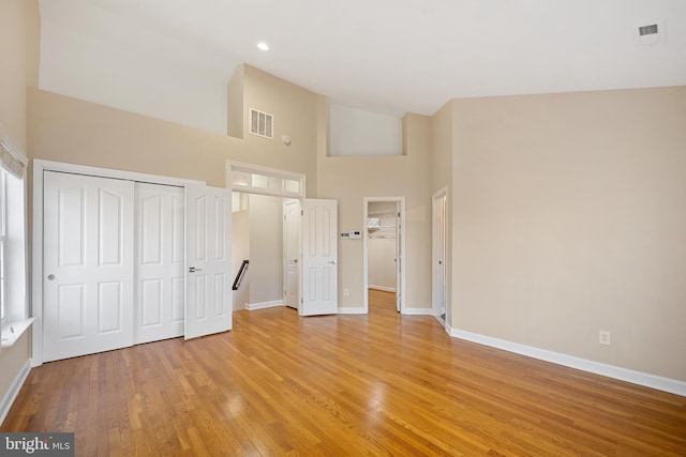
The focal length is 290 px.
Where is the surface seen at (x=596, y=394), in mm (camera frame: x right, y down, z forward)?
(2248, 1473, 2576)

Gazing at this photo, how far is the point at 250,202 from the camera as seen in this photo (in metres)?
5.45

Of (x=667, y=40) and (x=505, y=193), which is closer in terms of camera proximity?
(x=667, y=40)

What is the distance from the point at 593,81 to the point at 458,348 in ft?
10.9

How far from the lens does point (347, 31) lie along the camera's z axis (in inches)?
124

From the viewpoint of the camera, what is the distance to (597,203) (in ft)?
10.2

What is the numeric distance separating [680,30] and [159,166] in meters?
5.24

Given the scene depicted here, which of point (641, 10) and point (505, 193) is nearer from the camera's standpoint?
point (641, 10)

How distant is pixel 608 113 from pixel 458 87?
1.63 meters

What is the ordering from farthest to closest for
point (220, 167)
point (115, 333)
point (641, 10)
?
point (220, 167) > point (115, 333) > point (641, 10)

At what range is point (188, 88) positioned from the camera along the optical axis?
14.4 feet

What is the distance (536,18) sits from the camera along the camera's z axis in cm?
250

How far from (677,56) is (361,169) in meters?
3.82

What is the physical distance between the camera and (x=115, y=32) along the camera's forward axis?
3.63m

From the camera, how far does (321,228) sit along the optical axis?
5156 mm

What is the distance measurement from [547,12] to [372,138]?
3.49m

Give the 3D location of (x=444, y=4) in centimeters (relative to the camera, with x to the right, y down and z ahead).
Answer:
(89, -198, 257)

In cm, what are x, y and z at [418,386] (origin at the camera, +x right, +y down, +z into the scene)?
(68, 143, 261)

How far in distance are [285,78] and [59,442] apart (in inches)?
192

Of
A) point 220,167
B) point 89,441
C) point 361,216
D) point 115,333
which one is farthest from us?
point 361,216

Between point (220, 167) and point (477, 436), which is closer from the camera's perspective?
point (477, 436)

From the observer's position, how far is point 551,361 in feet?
10.7

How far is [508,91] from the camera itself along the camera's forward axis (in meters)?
3.59
